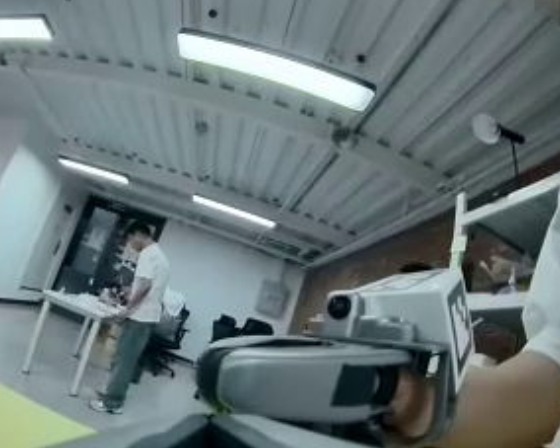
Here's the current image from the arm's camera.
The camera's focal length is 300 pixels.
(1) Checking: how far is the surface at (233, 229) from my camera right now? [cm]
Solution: 461.0 cm
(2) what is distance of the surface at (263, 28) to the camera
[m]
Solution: 1.860 m
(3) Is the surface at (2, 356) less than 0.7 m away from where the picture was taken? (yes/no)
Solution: no
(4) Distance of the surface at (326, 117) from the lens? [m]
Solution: 2.496 m
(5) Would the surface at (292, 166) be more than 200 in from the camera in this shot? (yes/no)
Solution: no
